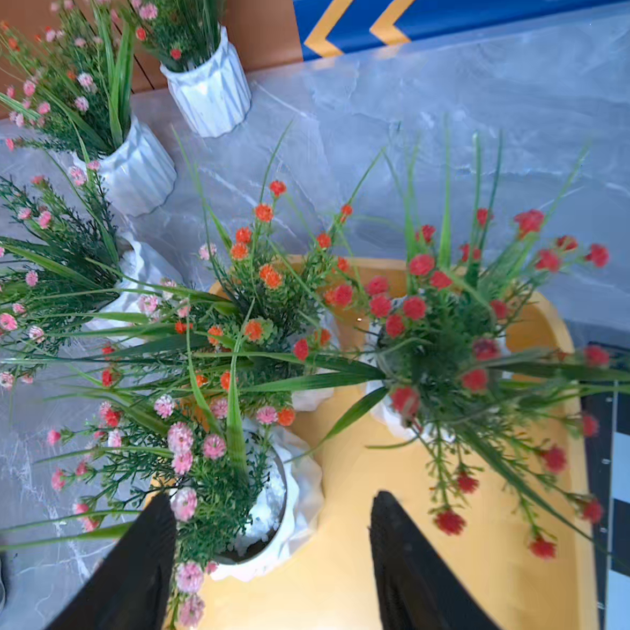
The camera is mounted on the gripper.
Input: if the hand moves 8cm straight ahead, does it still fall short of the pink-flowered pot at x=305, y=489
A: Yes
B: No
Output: A
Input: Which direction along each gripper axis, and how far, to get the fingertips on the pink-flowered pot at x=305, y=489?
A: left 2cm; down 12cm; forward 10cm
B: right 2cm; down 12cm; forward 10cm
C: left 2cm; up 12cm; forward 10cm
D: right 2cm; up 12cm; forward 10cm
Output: B
